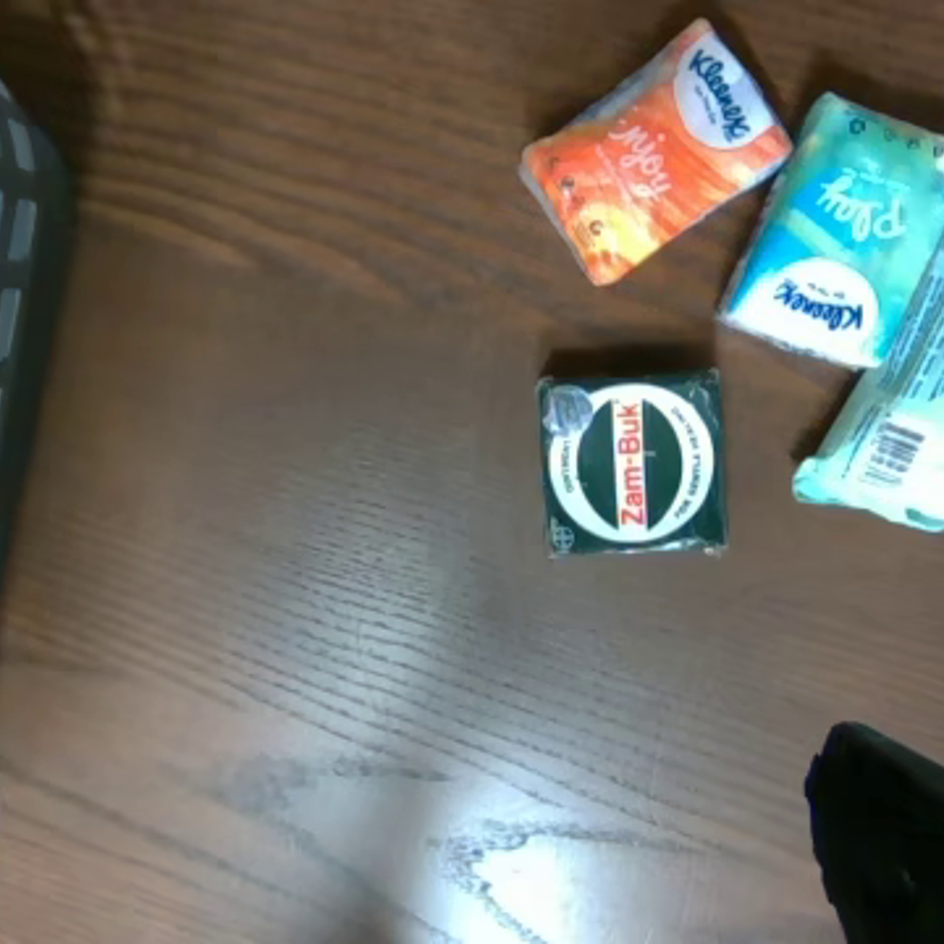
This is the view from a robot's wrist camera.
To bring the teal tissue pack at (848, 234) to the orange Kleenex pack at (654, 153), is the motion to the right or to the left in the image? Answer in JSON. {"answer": "left"}
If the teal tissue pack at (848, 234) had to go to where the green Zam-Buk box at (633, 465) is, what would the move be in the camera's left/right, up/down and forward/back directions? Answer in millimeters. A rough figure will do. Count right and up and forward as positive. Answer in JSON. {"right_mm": -61, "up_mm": -73, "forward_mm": 27}
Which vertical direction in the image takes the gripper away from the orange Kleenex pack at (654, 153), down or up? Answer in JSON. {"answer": "down"}
